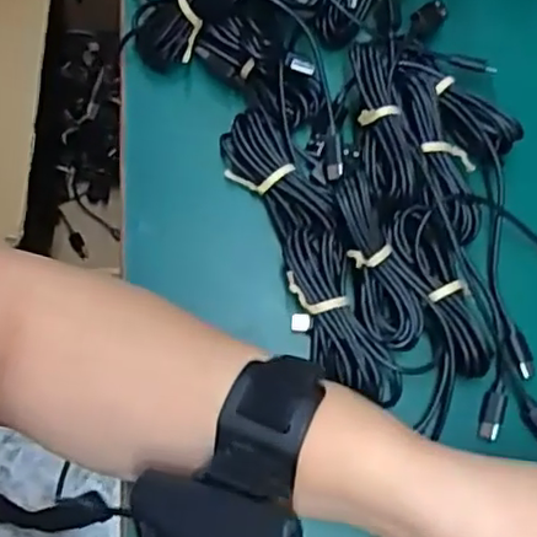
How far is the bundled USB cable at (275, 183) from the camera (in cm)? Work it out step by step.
Opposite edges: (232, 121), (339, 245)
Actual size ~ 8.5 cm
Size in the image = sqrt((339 - 232)**2 + (245 - 121)**2) = 164 px
Focal length ~ 730 px
Distance from the camera = focal length * actual size / size in the image = 730 * 8.5 / 164 = 37.8 cm
